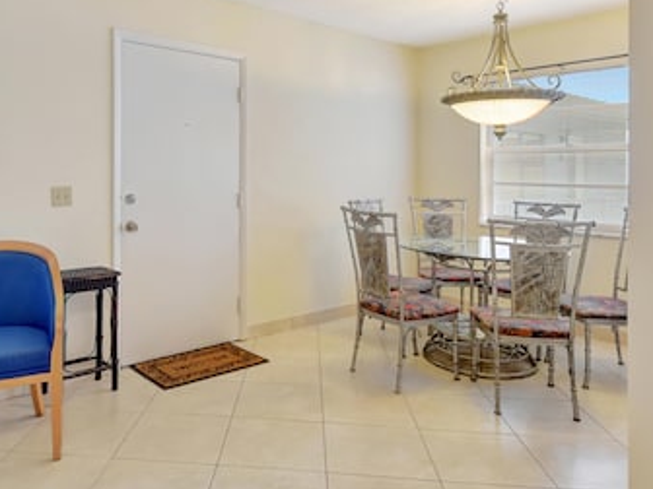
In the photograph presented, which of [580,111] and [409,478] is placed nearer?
[409,478]

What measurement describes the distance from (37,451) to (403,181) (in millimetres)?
3806

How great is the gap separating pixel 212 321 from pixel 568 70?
3329 millimetres

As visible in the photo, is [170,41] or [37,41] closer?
[37,41]

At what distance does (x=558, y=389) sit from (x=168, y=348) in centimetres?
237

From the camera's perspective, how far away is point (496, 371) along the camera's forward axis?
9.57ft

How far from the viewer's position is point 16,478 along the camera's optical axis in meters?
2.10

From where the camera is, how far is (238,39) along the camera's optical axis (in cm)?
370

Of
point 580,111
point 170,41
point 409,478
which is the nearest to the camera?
point 409,478

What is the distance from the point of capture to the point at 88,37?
2939 millimetres

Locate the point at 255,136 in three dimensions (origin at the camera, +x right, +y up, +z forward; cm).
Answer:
(-54, 81, 391)

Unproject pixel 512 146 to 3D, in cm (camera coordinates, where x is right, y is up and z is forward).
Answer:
(156, 86, 480)

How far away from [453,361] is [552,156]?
6.68ft

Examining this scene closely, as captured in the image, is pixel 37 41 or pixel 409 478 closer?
pixel 409 478

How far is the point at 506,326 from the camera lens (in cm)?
301

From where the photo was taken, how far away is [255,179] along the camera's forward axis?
3953mm

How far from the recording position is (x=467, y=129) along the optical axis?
195 inches

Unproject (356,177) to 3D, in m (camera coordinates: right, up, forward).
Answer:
(0.24, 0.60, 4.75)

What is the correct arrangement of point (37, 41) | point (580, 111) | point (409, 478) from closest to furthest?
point (409, 478) → point (37, 41) → point (580, 111)

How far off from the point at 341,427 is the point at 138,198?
5.89 feet

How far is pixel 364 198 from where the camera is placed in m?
4.85

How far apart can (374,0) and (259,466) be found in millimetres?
3022

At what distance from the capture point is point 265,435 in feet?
8.51
